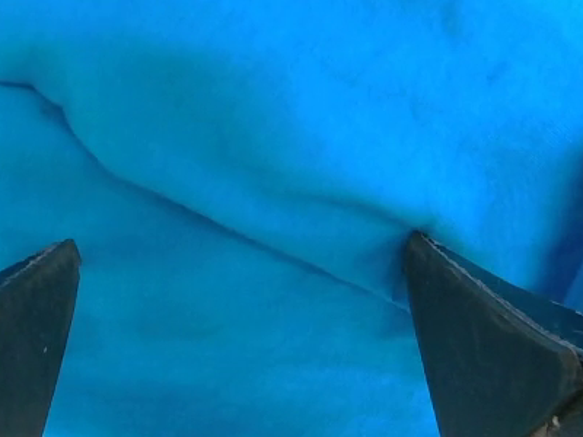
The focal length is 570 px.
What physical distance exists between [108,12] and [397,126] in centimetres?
7.7

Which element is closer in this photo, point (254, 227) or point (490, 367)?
point (490, 367)

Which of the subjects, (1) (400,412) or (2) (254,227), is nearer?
(2) (254,227)

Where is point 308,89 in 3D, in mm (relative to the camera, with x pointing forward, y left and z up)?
(139, -4, 32)

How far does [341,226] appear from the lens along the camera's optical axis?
14.9 centimetres

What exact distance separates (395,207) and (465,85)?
3.5 cm

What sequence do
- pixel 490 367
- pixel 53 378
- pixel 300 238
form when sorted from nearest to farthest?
1. pixel 490 367
2. pixel 53 378
3. pixel 300 238

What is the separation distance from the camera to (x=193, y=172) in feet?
0.472

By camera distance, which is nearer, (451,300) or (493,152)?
(451,300)

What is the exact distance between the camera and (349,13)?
0.452 feet

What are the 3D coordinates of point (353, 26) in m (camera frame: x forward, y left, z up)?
(0.138, -0.015, 0.047)

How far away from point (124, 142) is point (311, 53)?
51mm

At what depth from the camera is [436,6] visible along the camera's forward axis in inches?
5.43

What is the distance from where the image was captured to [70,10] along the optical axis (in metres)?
0.133

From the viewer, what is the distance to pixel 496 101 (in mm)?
145

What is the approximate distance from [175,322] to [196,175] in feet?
0.154

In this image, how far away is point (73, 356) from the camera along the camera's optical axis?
162 millimetres

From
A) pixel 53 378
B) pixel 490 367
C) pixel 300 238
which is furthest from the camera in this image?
pixel 300 238

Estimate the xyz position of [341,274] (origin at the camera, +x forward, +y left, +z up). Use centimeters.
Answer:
(15.4, -1.3, -1.5)

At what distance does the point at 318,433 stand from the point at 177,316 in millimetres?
55

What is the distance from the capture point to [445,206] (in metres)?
0.147

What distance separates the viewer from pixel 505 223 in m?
0.150
